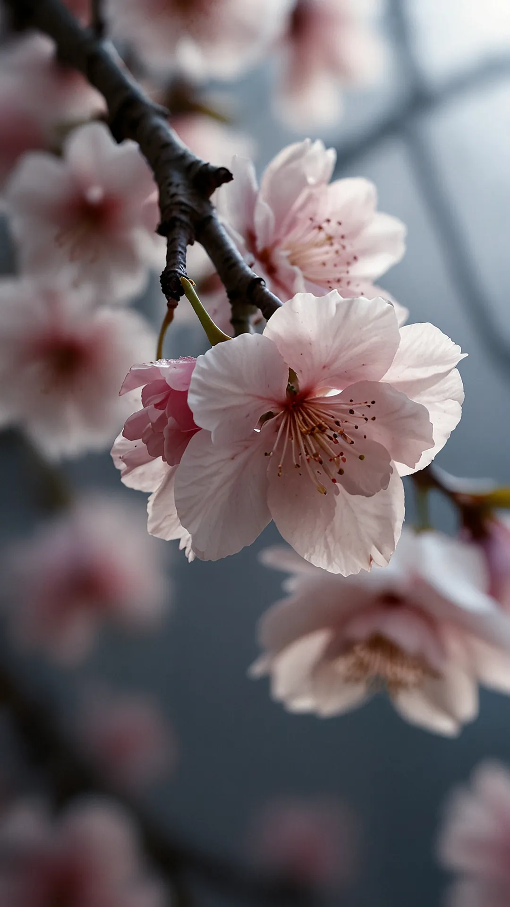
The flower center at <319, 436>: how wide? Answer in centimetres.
~1.5 cm
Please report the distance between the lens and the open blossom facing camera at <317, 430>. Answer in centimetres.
~12.9 cm
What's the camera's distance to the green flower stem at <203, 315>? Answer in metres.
~0.118 m
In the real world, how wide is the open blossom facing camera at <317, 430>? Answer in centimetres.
~3.9 cm
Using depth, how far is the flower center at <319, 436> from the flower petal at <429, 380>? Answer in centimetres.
~1.7 cm
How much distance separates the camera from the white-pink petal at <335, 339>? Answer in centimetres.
~11.7 cm
